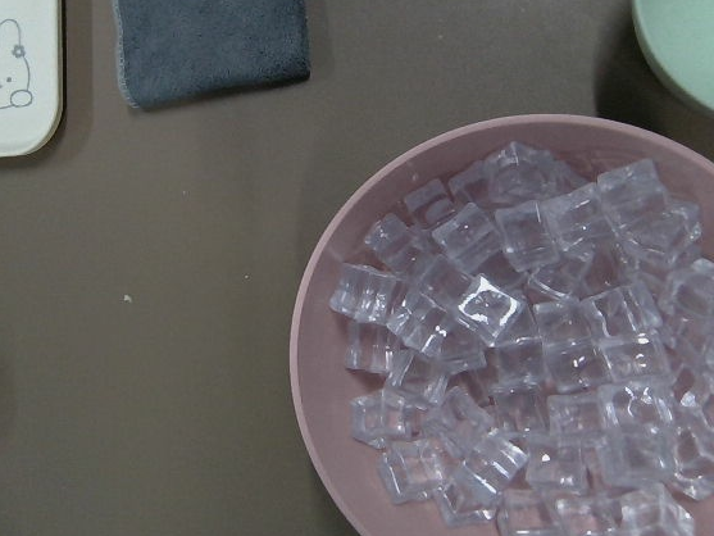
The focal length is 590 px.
<question>Gust hitting the ice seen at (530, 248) on its centre-facing side: would it move right or left in the photo?</question>
<answer>right</answer>
<question>Facing the lens head-on, would the ice be off to your left or right?</question>
<answer>left</answer>
